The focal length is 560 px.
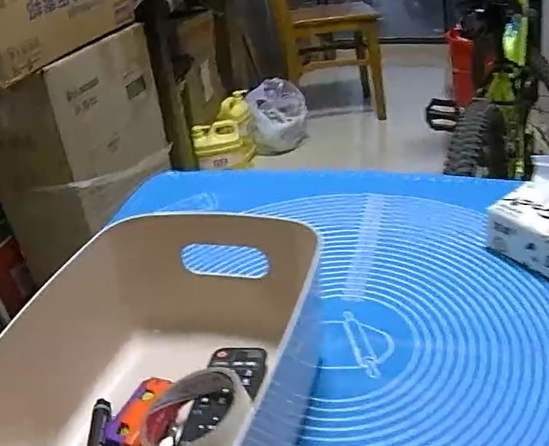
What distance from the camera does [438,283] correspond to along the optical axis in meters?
0.540

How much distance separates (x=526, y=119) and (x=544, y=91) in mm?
415

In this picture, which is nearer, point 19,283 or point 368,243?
point 368,243

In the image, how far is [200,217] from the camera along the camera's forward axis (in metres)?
0.475

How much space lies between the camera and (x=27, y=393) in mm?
380

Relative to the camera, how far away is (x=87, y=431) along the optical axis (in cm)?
42.2

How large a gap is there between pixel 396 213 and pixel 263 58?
180.8cm

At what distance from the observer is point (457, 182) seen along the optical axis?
714 millimetres

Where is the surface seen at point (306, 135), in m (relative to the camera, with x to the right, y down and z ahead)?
(0.122, -0.340, 2.158)

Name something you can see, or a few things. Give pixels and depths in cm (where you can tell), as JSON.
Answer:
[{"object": "beige bin", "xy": [288, 281]}, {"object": "black remote", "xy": [240, 360]}, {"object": "blue mat", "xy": [513, 342], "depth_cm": 45.5}]

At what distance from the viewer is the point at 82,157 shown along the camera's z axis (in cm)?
112.9

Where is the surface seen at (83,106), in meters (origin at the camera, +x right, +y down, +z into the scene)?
(-0.393, -0.253, 1.114)

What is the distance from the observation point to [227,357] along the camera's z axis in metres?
0.460

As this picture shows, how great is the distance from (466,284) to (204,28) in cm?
148.0

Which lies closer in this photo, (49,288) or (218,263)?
(49,288)

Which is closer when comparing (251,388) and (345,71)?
(251,388)

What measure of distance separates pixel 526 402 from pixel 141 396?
0.309 m

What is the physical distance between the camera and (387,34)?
10.447ft
